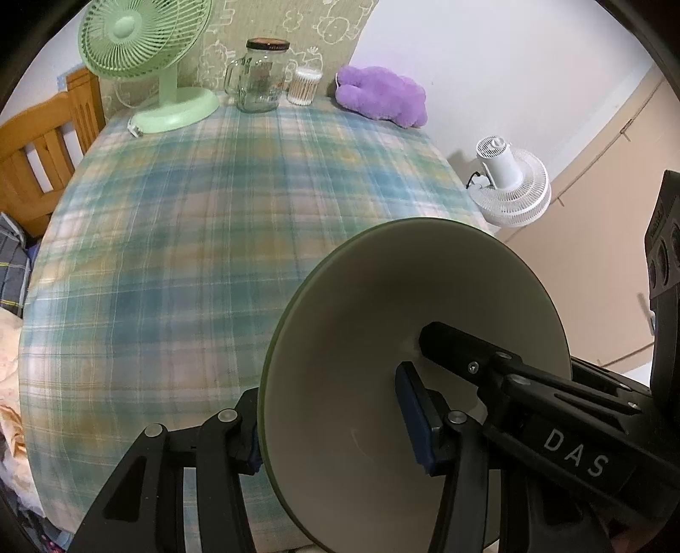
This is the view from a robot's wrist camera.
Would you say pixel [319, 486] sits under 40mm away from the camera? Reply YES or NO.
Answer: NO.
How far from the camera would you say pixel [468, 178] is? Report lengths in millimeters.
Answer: ~843mm.
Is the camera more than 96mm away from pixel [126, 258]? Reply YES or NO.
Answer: YES.
